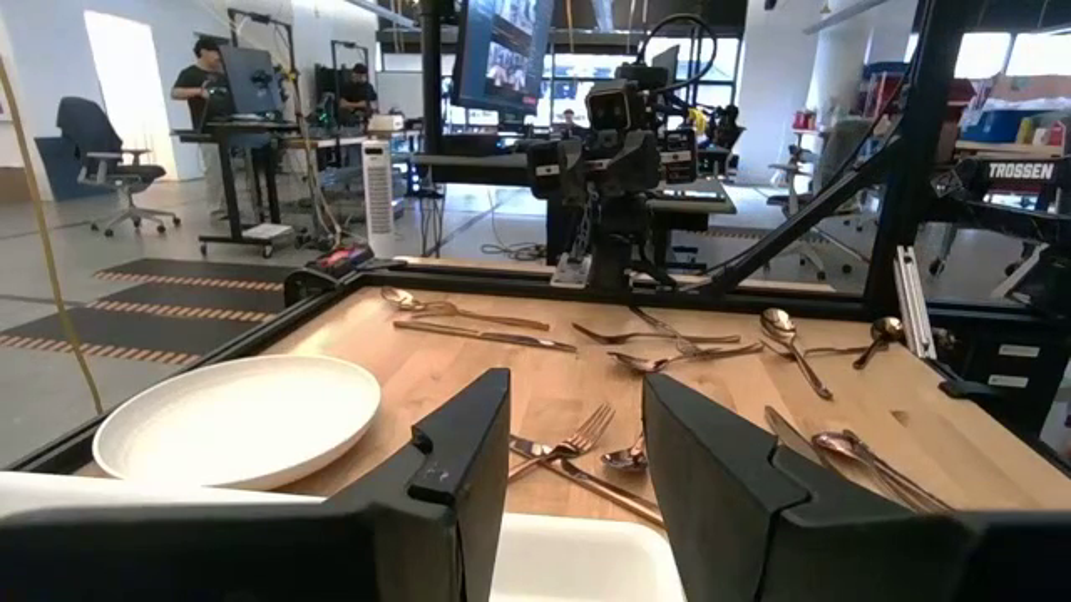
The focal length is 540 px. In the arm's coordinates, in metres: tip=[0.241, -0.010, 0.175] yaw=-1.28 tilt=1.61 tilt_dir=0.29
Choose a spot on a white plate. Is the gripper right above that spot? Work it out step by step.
White plate: at (251, 420)
Where the gripper would land: below the picture
Error right in the picture ≈ -0.241 m
Error up in the picture ≈ 0.288 m
Picture right, in the arm's axes = (cos(yaw), sin(yaw)) = (cos(-1.28), sin(-1.28)) = (0.287, -0.958)
Picture up, in the arm's axes = (-sin(yaw), cos(yaw)) = (0.958, 0.287)
Move = error right × picture right + error up × picture up = -0.241 × (0.287, -0.958) + 0.288 × (0.958, 0.287) = (0.207, 0.314) m
Goal = tip + move = (0.241, -0.010) + (0.207, 0.314) = (0.448, 0.304) m
Length of the move = √(0.207² + 0.314²) = 0.376 m
Lined up (within 0.02 m)? 0.376 ≥ 0.02, so no
